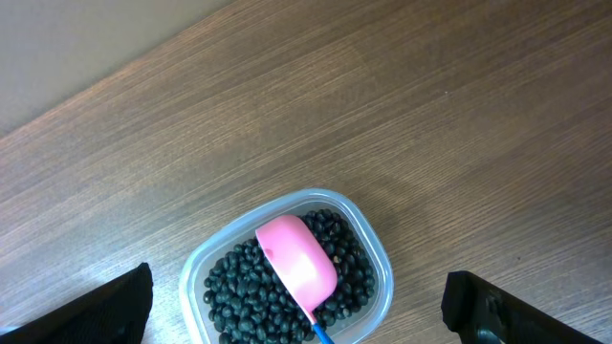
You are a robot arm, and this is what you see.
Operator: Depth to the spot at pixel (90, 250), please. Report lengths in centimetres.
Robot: 35.2 cm
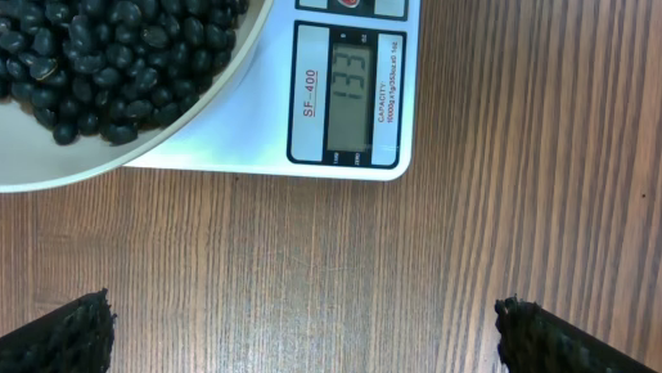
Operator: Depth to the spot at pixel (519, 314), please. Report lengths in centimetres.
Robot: 9.5 cm
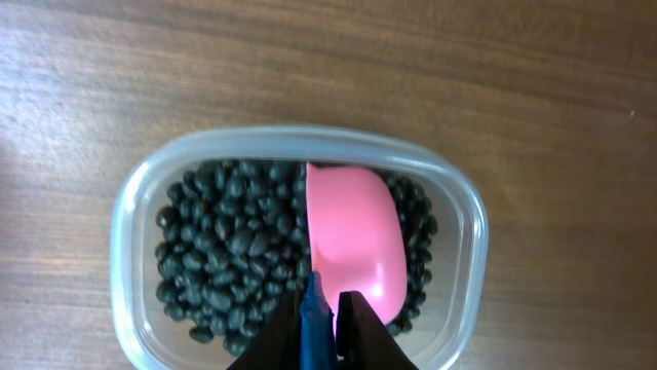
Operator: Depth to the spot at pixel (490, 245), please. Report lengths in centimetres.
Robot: 23.2 cm
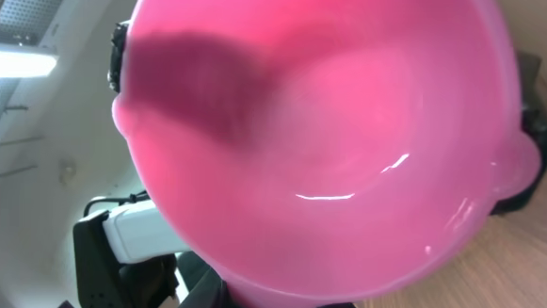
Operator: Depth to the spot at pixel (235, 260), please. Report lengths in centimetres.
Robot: 8.2 cm
